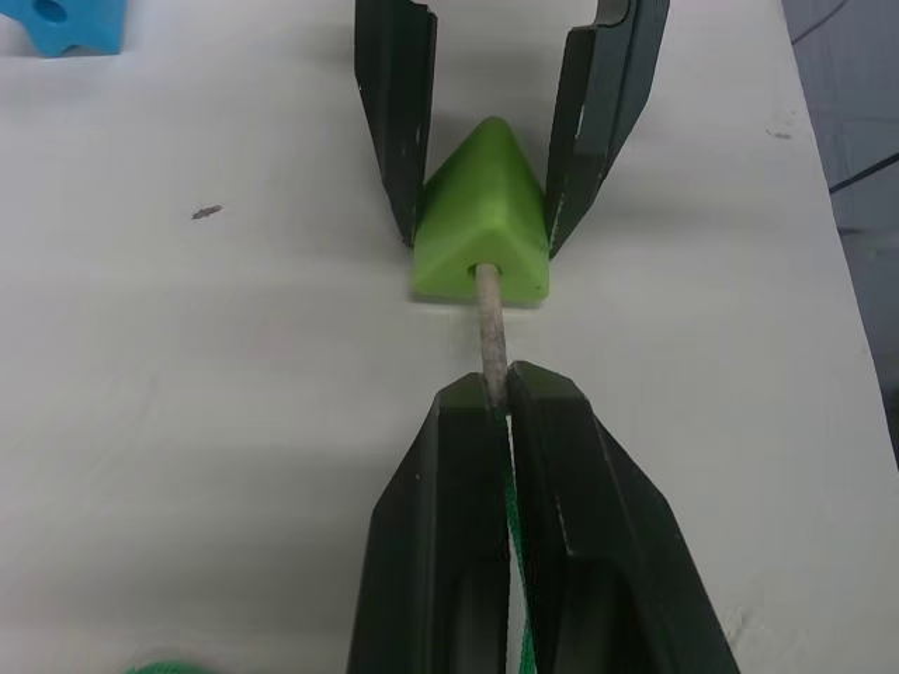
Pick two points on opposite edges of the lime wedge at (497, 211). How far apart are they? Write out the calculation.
Real size ~ 2.7 cm
Opposite edges: (423, 208), (542, 213)
Size in the image = sqrt((542 - 423)**2 + (213 - 208)**2) = 119 px
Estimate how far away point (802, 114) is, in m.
0.16
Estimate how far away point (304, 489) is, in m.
0.11
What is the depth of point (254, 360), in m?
0.12
